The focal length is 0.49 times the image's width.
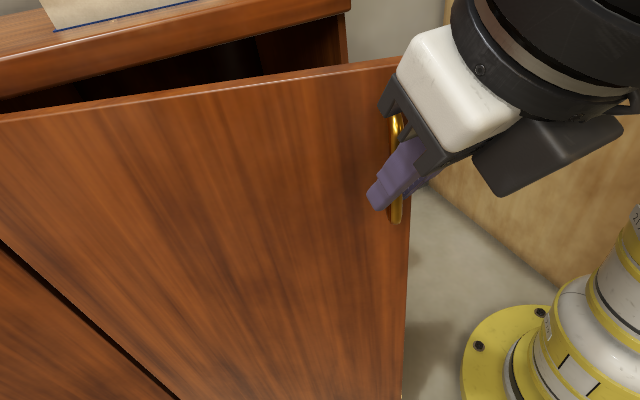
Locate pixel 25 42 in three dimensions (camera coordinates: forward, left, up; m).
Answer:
(0.280, 0.253, 0.135)

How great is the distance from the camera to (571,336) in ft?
1.608

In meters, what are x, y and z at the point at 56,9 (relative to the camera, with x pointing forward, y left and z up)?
(0.296, 0.239, 0.173)

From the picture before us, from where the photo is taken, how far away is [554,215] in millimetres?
817

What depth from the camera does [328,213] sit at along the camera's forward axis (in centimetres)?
29.5

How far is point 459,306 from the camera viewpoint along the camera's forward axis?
0.889 metres

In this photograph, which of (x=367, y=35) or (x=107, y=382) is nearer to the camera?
(x=107, y=382)

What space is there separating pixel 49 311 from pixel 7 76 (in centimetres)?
27.1

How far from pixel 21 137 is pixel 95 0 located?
152 mm

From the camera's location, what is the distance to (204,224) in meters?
0.303

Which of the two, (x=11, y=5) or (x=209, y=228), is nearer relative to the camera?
(x=209, y=228)

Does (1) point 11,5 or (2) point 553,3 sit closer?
(2) point 553,3

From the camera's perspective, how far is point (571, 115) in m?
0.098

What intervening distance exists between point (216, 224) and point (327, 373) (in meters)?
0.346

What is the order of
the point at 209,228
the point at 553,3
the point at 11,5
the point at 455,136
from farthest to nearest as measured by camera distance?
the point at 11,5, the point at 209,228, the point at 455,136, the point at 553,3

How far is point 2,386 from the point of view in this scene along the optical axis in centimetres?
41.3

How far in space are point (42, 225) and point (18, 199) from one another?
32mm

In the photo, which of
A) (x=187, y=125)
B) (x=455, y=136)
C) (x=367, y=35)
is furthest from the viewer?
(x=367, y=35)

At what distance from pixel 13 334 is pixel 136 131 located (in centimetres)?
33.2

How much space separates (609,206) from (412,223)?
0.546 m

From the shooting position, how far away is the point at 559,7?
7.3 centimetres

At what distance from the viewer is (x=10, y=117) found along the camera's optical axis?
23.8 centimetres

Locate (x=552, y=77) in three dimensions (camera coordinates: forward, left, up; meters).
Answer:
(0.088, -0.063, 0.033)
